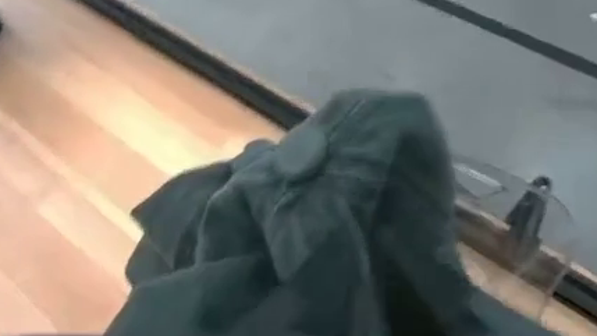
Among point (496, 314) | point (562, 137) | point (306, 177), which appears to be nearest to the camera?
point (496, 314)

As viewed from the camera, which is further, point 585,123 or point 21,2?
point 585,123

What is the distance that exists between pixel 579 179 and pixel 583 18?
0.759 metres

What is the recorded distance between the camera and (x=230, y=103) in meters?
0.448

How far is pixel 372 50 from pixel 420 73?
0.653 feet

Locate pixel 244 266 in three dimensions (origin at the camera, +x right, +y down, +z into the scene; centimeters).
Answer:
(-1.5, 2.8, 12.9)

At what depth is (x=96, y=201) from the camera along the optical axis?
0.399 m

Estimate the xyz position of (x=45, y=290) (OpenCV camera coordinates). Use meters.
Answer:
(-0.197, 0.096, 0.360)

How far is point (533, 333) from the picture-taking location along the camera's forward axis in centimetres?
5.8

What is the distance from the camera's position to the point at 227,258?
0.434 ft

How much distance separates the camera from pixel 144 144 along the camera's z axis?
429mm

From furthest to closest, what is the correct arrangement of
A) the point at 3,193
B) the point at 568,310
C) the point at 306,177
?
1. the point at 3,193
2. the point at 568,310
3. the point at 306,177

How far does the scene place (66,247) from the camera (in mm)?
378

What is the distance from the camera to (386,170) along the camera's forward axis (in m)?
0.115

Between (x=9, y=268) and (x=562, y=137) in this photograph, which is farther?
(x=562, y=137)

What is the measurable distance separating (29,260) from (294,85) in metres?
1.280

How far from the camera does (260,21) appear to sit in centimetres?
175.7

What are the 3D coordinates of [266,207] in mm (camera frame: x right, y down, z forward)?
(-9, 11, 124)

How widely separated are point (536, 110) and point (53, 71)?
4.838ft

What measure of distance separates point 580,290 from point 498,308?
331 mm

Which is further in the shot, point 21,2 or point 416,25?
point 416,25

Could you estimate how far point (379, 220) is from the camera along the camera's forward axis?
11.1 cm

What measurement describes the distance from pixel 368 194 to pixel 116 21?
49.1 cm
